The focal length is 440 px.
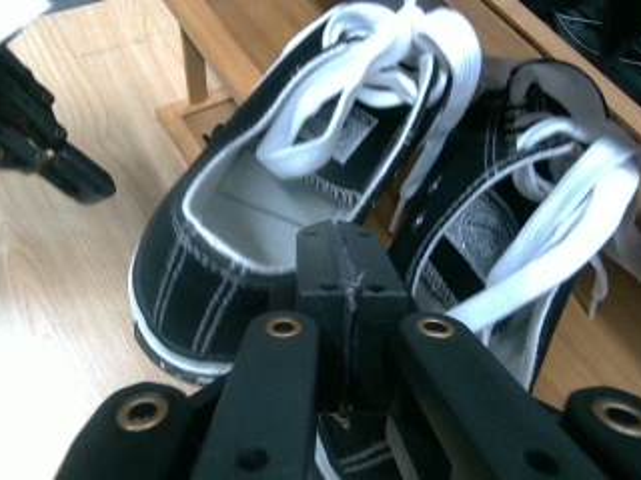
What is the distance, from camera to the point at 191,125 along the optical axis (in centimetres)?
44.6

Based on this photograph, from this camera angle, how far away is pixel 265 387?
6.0cm

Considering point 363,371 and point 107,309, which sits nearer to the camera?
point 363,371

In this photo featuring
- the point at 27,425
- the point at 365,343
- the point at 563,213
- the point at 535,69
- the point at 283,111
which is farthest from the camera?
the point at 27,425

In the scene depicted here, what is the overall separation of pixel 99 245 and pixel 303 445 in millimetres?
382

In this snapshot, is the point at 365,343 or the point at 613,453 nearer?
the point at 613,453

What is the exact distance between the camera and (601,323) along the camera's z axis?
0.727 feet

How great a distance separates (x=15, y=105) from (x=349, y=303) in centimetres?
25.2

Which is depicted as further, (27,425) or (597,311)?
(27,425)

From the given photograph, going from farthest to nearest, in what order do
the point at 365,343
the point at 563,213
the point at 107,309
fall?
the point at 107,309 → the point at 563,213 → the point at 365,343

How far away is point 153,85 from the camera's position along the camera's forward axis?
468 mm

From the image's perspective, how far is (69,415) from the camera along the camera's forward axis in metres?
0.32

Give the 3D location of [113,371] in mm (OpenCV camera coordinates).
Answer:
(-165, 105, 335)

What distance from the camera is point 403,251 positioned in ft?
0.51

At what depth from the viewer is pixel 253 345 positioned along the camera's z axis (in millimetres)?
70

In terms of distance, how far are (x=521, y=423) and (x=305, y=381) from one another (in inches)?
1.09

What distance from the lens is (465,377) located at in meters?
0.06

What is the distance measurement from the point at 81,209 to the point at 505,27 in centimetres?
37.7

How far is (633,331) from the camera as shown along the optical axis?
222 mm

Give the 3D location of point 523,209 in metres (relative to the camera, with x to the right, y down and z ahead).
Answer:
(0.082, -0.013, 0.182)

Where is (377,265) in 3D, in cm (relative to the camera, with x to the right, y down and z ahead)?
(1.2, 0.5, 9.5)

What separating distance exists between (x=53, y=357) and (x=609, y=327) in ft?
1.22

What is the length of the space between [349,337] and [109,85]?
48.1 centimetres
